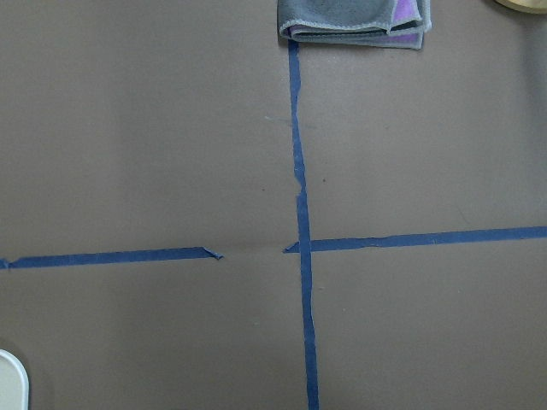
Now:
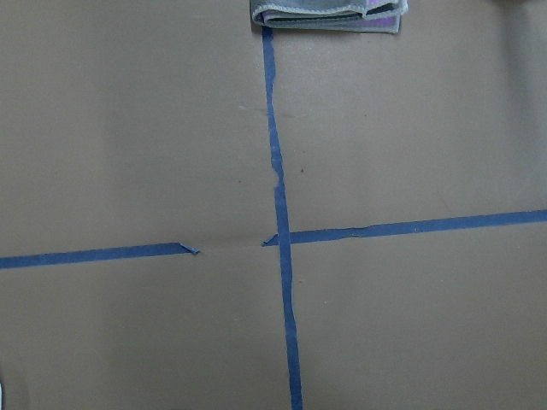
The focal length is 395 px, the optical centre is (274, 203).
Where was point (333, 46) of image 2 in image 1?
[357, 60]
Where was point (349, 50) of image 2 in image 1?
[372, 65]
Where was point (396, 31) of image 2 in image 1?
[418, 47]
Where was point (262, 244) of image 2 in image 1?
[284, 251]
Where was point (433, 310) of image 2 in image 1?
[450, 320]
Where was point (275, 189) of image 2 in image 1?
[297, 197]
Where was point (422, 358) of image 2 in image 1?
[438, 367]
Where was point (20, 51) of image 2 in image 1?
[56, 59]
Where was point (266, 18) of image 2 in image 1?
[293, 32]
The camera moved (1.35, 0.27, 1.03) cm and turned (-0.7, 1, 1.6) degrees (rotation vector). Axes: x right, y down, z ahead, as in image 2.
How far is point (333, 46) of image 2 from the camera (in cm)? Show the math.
Same point in image 1: (357, 60)
Lens distortion: small
Corrected for the turn = (357, 60) rotated by (0.7, -1, -1.6) degrees = (346, 53)
Disparity in x = 346 - 333 = 13 px
Pixels from centre = 346 - 274 = 72 px
Depth = (focal length * move right - pixels from centre * move ahead) / disparity = (395 * 1.35 - 72 * 1.03) / 13 = (533.25 - 74.16) / 13 = 459.09 / 13 = 35.3 cm
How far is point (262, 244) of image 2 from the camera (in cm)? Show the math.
Same point in image 1: (284, 251)
Lens distortion: small
Corrected for the turn = (284, 251) rotated by (0.7, -1, -1.6) degrees = (278, 246)
Disparity in x = 278 - 262 = 16 px
Pixels from centre = 278 - 274 = 4 px
Depth = (focal length * move right - pixels from centre * move ahead) / disparity = (395 * 1.35 - 4 * 1.03) / 16 = (533.25 - 4.12) / 16 = 529.13 / 16 = 33.1 cm
